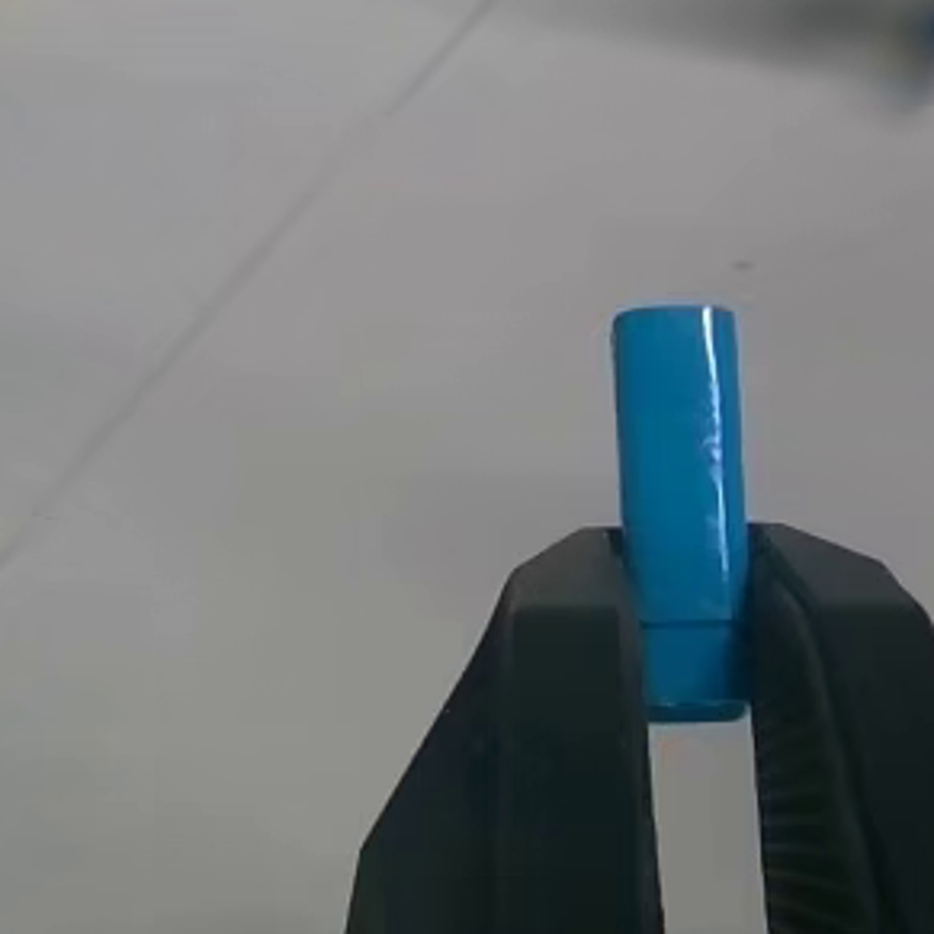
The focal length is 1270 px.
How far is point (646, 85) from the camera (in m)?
0.310
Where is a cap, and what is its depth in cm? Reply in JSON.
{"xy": [675, 486], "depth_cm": 9.7}
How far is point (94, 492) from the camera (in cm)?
27.6
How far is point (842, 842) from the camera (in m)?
0.066
